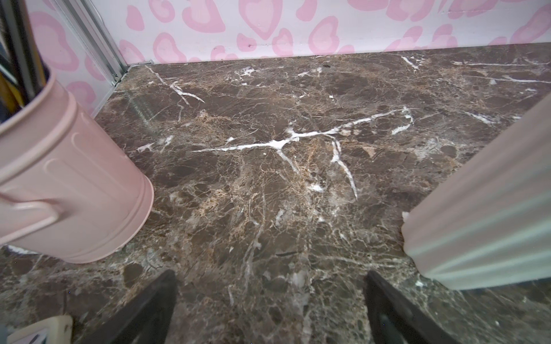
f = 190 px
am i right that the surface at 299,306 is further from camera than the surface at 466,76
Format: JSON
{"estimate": false}
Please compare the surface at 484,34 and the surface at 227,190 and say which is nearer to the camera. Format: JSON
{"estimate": "surface at 227,190"}
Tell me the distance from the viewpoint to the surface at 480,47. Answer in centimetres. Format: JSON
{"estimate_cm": 33.0}
